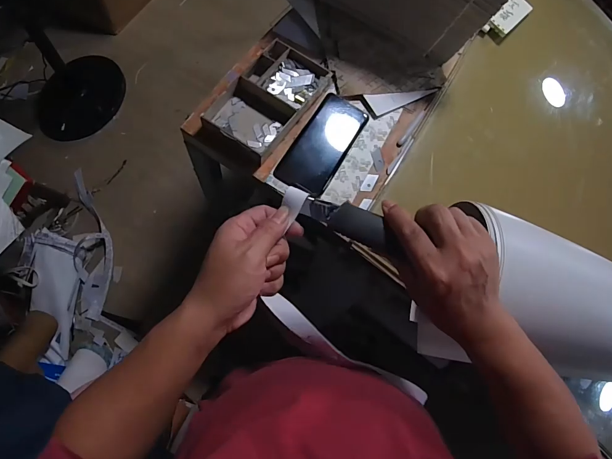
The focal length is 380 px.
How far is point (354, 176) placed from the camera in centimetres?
54.3

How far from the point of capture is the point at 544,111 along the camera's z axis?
2.037ft

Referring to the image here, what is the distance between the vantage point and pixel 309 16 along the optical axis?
57.7 cm

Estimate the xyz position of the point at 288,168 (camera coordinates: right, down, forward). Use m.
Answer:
(-0.023, -0.087, 0.534)

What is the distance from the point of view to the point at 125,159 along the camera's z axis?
1.37 meters

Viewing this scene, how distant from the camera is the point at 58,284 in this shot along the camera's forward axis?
1174mm

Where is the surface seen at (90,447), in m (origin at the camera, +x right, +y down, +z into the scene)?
(-0.192, 0.195, 0.258)

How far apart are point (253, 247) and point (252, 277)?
0.03m

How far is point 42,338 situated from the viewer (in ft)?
3.44

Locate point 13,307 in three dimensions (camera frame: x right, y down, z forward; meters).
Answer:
(-1.069, 0.260, 1.064)

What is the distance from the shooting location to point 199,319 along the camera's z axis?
30.6cm

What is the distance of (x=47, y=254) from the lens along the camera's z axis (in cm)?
117.1

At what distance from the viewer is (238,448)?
24.8 centimetres
